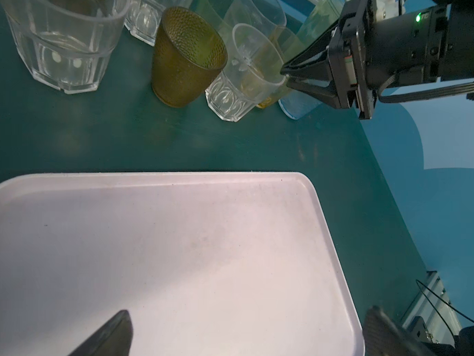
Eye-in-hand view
From the end effector fingertips to the amber tumbler at 180,75 it is 21.5 centimetres.
